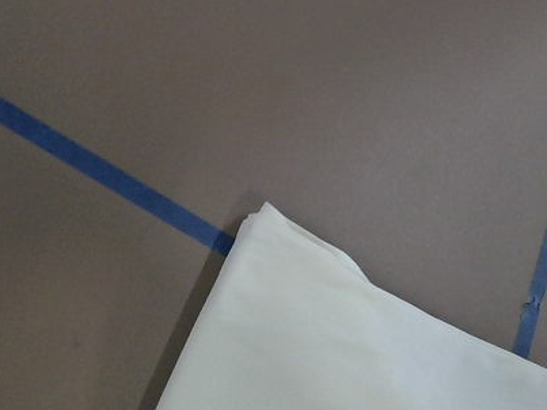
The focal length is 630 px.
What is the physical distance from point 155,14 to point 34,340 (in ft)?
0.53

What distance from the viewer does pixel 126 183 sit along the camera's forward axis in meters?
0.28

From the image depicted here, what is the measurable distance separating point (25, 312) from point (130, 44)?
0.13m

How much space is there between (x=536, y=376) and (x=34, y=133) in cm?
27.1

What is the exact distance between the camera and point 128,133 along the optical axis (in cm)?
28.6

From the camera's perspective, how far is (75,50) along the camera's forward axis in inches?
11.29

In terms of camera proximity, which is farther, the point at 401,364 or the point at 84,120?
the point at 401,364

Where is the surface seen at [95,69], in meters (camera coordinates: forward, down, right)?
(0.288, -0.062, -0.082)

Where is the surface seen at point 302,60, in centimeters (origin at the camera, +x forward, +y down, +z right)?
(32.8, -7.5, 1.5)

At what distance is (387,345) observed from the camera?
0.989 feet

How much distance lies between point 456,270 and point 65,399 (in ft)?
0.65

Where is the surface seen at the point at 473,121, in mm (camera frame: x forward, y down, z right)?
(357, -47, 112)

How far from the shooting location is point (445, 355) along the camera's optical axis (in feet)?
1.02

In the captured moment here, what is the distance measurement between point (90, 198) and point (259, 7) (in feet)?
0.44

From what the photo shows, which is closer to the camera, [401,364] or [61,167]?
[61,167]

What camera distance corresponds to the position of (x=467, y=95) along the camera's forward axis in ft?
1.18

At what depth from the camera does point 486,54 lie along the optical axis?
373 mm

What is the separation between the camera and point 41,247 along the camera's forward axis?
261 millimetres

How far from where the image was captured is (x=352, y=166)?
0.32m

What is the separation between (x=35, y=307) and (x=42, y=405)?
3.8cm

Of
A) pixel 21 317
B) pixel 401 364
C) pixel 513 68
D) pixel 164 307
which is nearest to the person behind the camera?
pixel 21 317

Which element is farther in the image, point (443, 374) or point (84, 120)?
point (443, 374)

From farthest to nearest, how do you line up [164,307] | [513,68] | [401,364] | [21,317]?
1. [513,68]
2. [401,364]
3. [164,307]
4. [21,317]
